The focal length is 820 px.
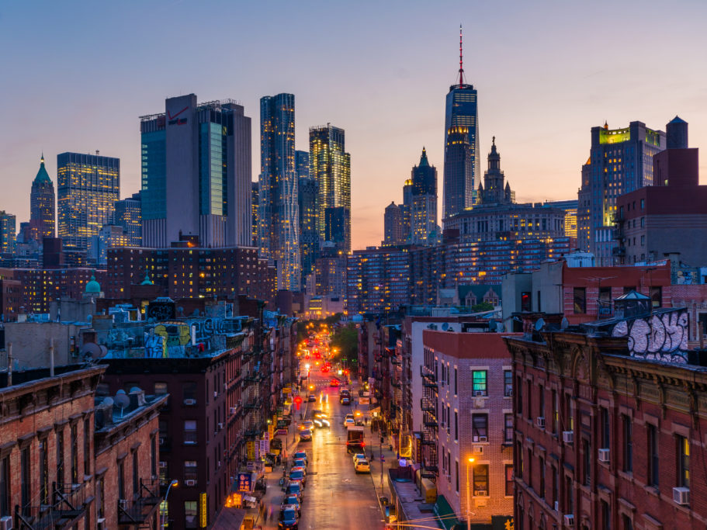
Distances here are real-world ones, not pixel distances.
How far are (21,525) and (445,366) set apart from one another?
3917 cm

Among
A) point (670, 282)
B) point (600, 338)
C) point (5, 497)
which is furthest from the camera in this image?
point (670, 282)

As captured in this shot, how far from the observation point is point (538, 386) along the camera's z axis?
38929mm

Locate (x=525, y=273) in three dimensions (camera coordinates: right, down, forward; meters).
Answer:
(14.17, 0.70, 67.22)

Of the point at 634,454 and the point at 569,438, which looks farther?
the point at 569,438

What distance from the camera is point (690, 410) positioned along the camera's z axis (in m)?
22.0

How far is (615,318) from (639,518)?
369 inches

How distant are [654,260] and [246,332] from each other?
39.6m

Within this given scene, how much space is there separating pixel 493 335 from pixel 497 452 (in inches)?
295

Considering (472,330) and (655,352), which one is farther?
(472,330)

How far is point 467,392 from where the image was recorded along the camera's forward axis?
174 ft

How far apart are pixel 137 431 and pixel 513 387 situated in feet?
65.2

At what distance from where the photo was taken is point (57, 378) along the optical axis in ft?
86.0

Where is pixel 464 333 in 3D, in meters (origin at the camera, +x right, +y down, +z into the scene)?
(7.27, 4.47, 53.58)

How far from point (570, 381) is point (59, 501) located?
1960cm

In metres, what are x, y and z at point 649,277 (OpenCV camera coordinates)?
(19.49, 0.82, 53.76)

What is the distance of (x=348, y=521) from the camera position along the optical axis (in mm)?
66076

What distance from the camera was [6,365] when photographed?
35614 mm

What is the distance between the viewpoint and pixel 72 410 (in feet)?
92.9

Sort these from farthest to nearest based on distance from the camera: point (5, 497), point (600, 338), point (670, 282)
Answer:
1. point (670, 282)
2. point (600, 338)
3. point (5, 497)

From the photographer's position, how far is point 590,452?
3074cm

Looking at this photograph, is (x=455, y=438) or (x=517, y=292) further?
(x=517, y=292)

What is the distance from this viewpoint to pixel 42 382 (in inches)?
986
